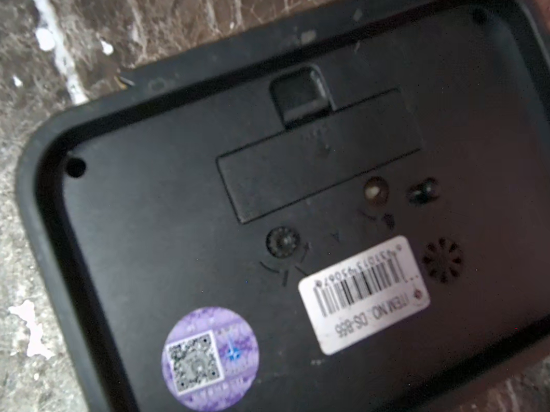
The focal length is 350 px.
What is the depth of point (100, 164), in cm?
8.6
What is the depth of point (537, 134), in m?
0.099
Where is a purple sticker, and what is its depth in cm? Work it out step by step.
Location: (212, 347)
Edge pixels: (162, 359), (258, 359)
Size in pixels = 258 - 162 = 96 px
Physical size ~ 2.3 cm
Depth = focal length * physical size / size in pixels = 350 * 2.3 / 96 = 8.4 cm
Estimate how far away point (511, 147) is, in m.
0.098
